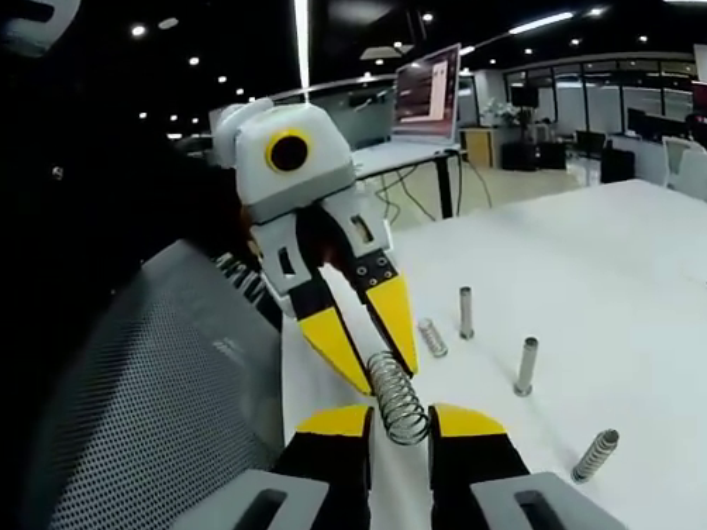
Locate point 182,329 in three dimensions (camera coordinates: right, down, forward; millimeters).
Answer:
(-165, 58, 247)

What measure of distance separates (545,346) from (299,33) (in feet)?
15.689

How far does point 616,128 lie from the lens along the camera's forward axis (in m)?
2.945

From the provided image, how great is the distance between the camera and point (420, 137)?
713 mm

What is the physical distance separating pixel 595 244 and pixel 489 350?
32.9 centimetres

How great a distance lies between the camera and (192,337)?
0.829ft

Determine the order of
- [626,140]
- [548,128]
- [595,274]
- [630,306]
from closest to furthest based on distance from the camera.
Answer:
[630,306] → [595,274] → [626,140] → [548,128]

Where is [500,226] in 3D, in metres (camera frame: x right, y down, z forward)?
(0.290, -0.080, 0.540)

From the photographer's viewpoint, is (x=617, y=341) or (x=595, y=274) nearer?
(x=617, y=341)

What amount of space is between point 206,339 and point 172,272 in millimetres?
77

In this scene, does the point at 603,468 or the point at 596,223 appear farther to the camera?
the point at 596,223

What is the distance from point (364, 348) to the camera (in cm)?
31.9

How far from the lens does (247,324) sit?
343 mm

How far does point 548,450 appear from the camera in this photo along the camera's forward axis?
15.3cm

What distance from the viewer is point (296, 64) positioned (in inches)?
166.35

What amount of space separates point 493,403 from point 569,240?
1.239ft

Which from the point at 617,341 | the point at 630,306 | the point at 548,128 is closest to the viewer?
the point at 617,341

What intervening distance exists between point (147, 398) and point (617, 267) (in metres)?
0.583

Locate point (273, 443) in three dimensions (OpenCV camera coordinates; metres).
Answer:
(-0.084, 0.173, 0.250)

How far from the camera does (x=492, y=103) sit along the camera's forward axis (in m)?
4.390

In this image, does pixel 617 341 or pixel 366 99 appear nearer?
pixel 617 341

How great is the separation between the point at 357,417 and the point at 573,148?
5603mm

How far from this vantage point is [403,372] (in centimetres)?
12.7
